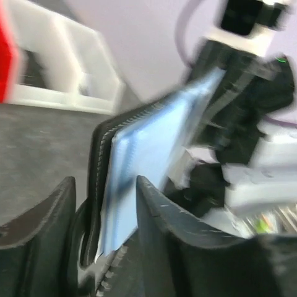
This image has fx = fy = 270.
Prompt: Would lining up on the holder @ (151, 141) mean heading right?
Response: Yes.

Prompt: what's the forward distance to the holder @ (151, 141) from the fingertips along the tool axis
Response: 1.3 centimetres.

